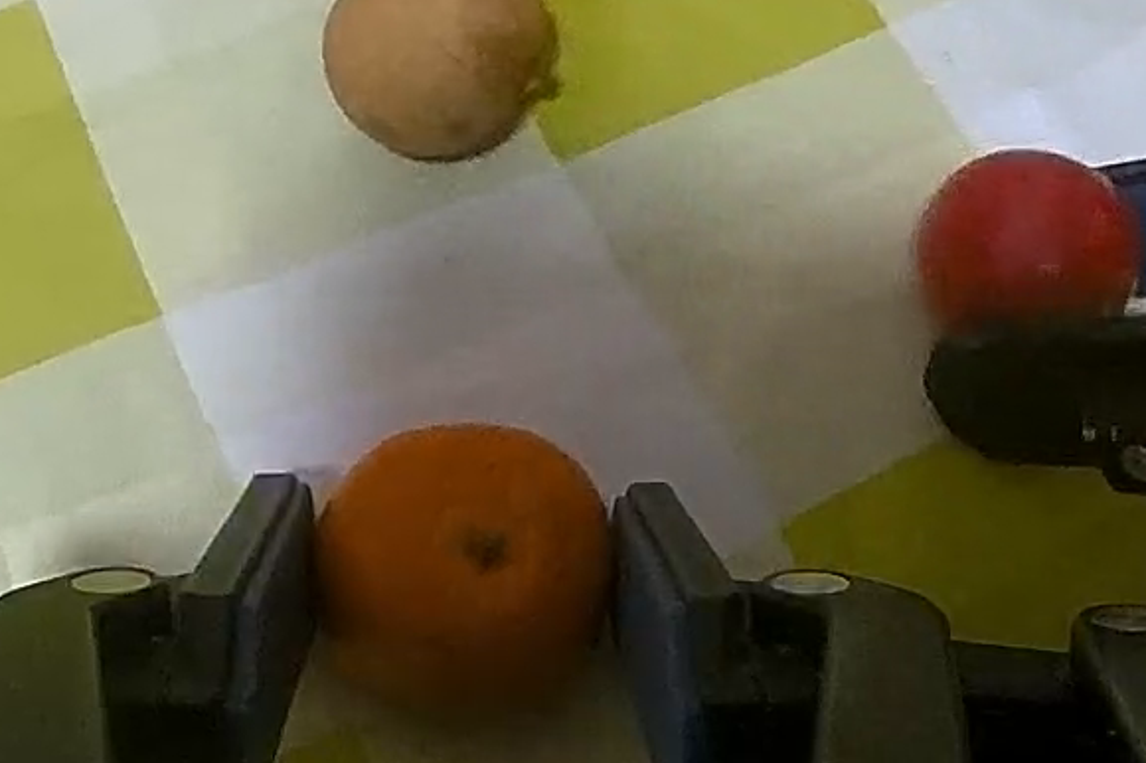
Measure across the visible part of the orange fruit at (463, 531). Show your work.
Physical size ≈ 3.0 cm
Opposite edges: (463, 425), (463, 714)
Size in the image = 714 − 425 = 289 px
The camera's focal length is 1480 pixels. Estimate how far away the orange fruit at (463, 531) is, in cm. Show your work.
Distance from the camera = focal length × physical size / size in the image = 1480 × 3.0 / 289 = 15.4 cm
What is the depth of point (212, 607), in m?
0.11
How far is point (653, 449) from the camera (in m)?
0.18
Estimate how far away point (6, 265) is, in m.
0.19
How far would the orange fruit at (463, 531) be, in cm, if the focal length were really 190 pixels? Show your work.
Distance from the camera = focal length × physical size / size in the image = 190 × 3.0 / 289 = 2.0 cm
